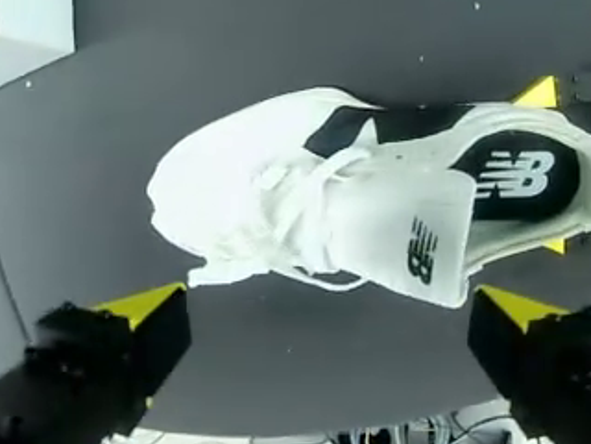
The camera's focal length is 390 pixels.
- measured depth of point <506, 36>: 23.2 centimetres
- point <340, 113> camera depth: 22.1 centimetres
- point <113, 400> distance to camera: 7.1 centimetres
- viewer distance to point <220, 272>: 20.1 centimetres
